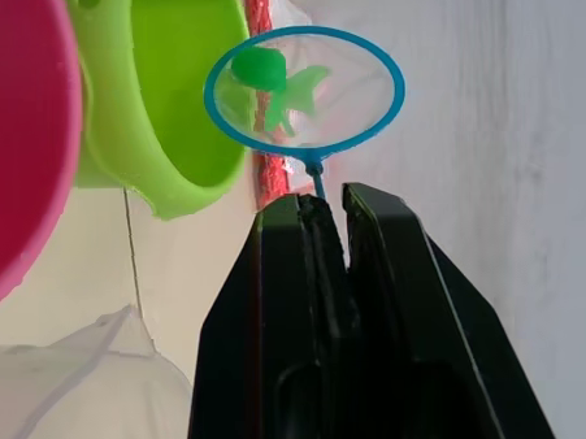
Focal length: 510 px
> Seen from the camera, which is farther off, the point at (468, 237) or the green fish @ (274, 90)?
point at (468, 237)
> Seen from the camera, which is farther off, the point at (465, 286) or the point at (471, 183)?
point at (471, 183)
> Seen from the camera, which is farther off, the point at (490, 29) or the point at (37, 212)?
point at (490, 29)
> From the camera, how far is the point at (526, 5)? [cm]
57
> How far is the point at (572, 227) from me, looking through this camera? [cm]
61
> Could you work out the distance between the point at (490, 29) and the green fish @ (274, 90)? [cm]
52
